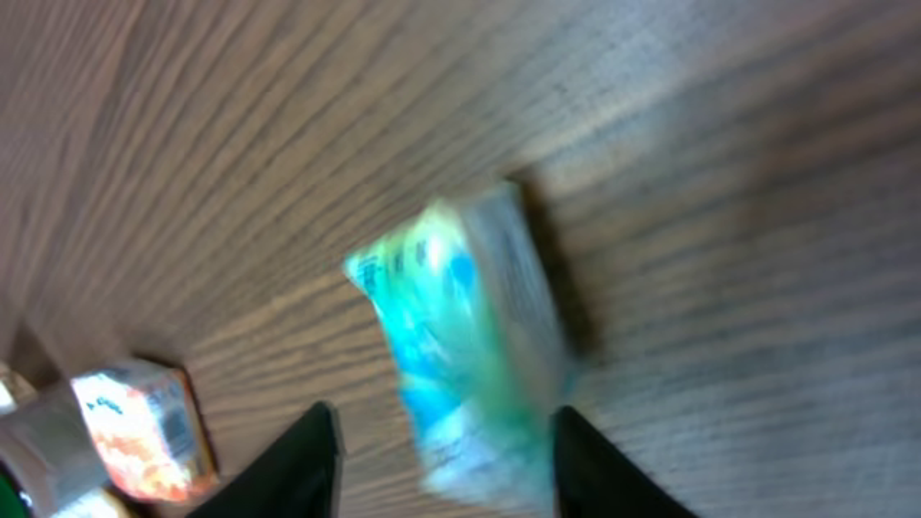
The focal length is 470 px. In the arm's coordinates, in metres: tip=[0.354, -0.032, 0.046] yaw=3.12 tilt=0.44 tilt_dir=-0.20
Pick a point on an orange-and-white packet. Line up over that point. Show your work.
Orange-and-white packet: pixel (133, 394)
Going straight down, the gripper lands at: (467, 410)
Error right in the picture ≈ -0.188 m
Error up in the picture ≈ -0.075 m (measured in the arm's xy plane; from this camera angle, the point appears above the landing spot)
Picture right, in the arm's axes = (cos(yaw), sin(yaw)) = (cos(3.12), sin(3.12)) = (-1.000, 0.022)
Picture up, in the arm's axes = (-sin(yaw), cos(yaw)) = (-0.022, -1.000)
Move = error right × picture right + error up × picture up = -0.188 × (-1.000, 0.022) + (-0.075) × (-0.022, -1.000) = (0.190, 0.071) m
New position = tip + move = (0.354, -0.032) + (0.190, 0.071) = (0.544, 0.039) m
Length of the move = √(0.190² + 0.071²) = 0.203 m
Lined up already (within 0.02 m)? 0.203 ≥ 0.02, so no
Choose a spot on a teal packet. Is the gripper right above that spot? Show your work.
Teal packet: pixel (449, 275)
Going straight down, the gripper lands at: (467, 410)
Error right in the picture ≈ -0.008 m
Error up in the picture ≈ 0.027 m
Picture right, in the arm's axes = (cos(yaw), sin(yaw)) = (cos(3.12), sin(3.12)) = (-1.000, 0.022)
Picture up, in the arm's axes = (-sin(yaw), cos(yaw)) = (-0.022, -1.000)
Move = error right × picture right + error up × picture up = -0.008 × (-1.000, 0.022) + 0.027 × (-0.022, -1.000) = (0.007, -0.027) m
New position = tip + move = (0.354, -0.032) + (0.007, -0.027) = (0.361, -0.059) m
Length of the move = √(0.007² + (-0.027)²) = 0.028 m
Lined up (within 0.02 m)? 0.028 ≥ 0.02, so no
